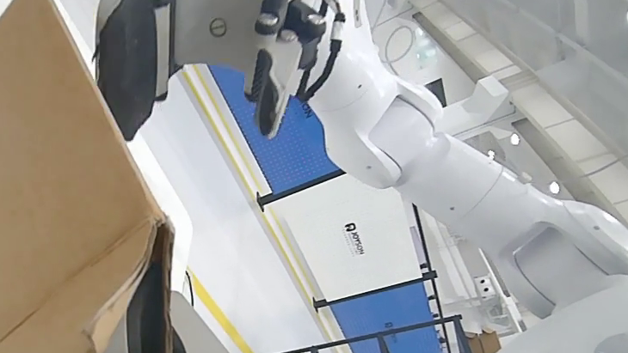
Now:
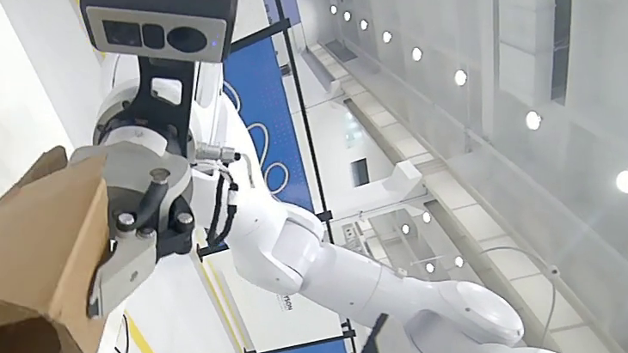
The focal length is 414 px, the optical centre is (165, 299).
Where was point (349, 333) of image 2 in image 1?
[429, 274]
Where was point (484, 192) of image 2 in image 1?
[583, 105]
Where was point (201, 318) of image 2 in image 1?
[265, 270]
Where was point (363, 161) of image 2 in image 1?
[438, 82]
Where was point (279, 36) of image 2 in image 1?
out of view
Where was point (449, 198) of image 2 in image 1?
[541, 115]
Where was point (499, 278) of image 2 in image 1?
[602, 202]
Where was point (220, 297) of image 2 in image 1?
[285, 247]
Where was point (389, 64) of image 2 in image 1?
out of view
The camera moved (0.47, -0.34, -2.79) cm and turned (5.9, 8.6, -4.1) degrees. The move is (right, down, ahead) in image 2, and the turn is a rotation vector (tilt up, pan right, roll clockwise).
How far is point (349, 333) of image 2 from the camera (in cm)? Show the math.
In image 1: (429, 274)
Lens distortion: too large to triangulate
Estimated depth ≈ 385.7 cm
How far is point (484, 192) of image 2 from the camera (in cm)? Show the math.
In image 1: (583, 105)
Lens distortion: too large to triangulate
Estimated depth ≈ 464.3 cm
